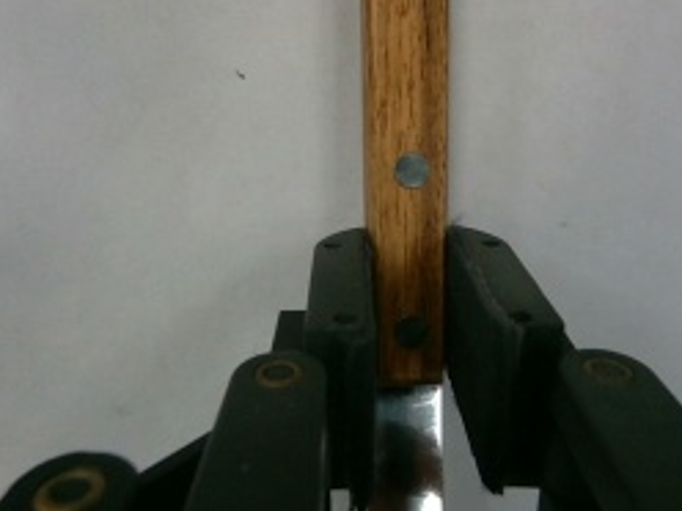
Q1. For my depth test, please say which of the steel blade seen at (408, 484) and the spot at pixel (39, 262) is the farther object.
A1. the spot at pixel (39, 262)

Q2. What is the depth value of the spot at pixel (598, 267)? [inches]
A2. 4.4 in

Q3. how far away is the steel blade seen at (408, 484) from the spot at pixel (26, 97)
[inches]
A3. 3.8 in

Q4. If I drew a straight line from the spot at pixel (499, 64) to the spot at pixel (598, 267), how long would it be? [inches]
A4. 1.7 in

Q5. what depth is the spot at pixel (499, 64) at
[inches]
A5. 4.4 in

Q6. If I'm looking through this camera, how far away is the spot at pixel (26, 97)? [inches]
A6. 4.4 in

